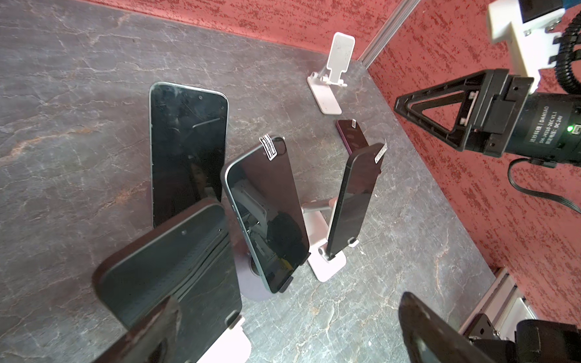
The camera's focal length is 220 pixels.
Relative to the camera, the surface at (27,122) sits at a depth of 25.9 centimeters.
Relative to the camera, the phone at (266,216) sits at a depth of 20.8 centimeters.
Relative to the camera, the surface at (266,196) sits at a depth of 20.3 centimeters.
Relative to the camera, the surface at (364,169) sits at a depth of 25.7 centimeters.
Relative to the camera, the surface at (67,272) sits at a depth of 21.8 centimeters.
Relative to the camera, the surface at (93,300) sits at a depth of 21.8 centimeters.
